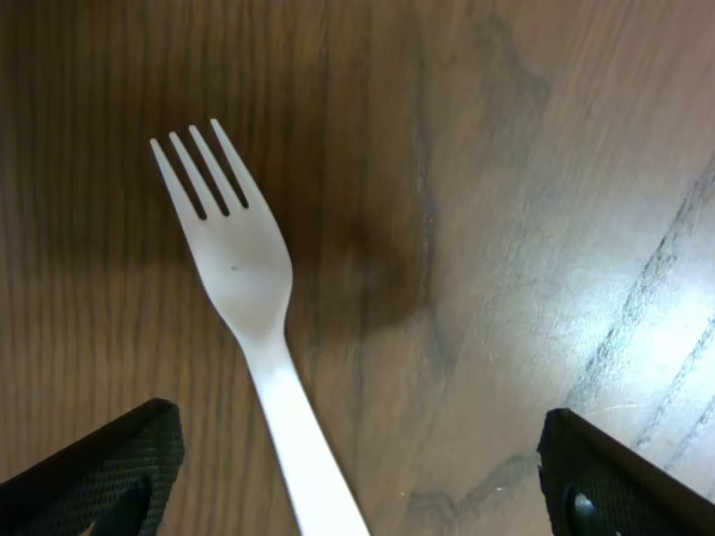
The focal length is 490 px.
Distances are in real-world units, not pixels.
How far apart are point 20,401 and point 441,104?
0.157 meters

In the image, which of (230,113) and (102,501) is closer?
(102,501)

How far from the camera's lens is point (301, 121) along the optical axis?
0.403ft

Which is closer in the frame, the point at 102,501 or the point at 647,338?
the point at 102,501

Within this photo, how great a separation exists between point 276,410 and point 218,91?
0.299ft

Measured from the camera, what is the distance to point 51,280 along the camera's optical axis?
0.462ft

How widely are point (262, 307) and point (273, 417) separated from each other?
1.41 inches

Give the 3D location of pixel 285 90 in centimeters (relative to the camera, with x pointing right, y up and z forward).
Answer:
(-1.8, 4.5, 12.1)

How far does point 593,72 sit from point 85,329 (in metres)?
0.155

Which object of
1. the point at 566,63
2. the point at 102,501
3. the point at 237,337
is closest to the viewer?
the point at 102,501

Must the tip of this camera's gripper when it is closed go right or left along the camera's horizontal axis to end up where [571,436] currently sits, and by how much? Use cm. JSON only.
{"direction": "right", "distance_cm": 3.7}

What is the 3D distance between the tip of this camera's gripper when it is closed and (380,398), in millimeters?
48

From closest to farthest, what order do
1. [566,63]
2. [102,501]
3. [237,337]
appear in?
[102,501] < [566,63] < [237,337]

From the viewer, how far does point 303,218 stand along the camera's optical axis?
12.9cm

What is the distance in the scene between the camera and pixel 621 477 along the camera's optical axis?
0.067m

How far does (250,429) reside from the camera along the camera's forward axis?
0.149 metres

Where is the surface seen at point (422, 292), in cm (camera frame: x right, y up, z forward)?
(1.8, -0.7, 13.2)

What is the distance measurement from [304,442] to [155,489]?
65 millimetres

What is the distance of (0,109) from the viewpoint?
5.05 inches

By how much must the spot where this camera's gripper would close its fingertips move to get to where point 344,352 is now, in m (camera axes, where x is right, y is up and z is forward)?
(-0.003, 0.010, 0.044)

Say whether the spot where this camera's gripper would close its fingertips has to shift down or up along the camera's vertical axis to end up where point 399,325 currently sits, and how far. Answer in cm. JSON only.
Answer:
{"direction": "up", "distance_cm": 1.8}

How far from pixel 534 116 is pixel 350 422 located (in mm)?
99

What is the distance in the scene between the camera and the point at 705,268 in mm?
124

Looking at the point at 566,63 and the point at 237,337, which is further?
the point at 237,337

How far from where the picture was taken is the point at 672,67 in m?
0.112

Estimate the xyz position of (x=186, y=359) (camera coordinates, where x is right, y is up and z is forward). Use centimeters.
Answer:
(-5.1, -2.7, 14.4)

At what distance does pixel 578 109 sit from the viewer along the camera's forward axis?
0.381 feet
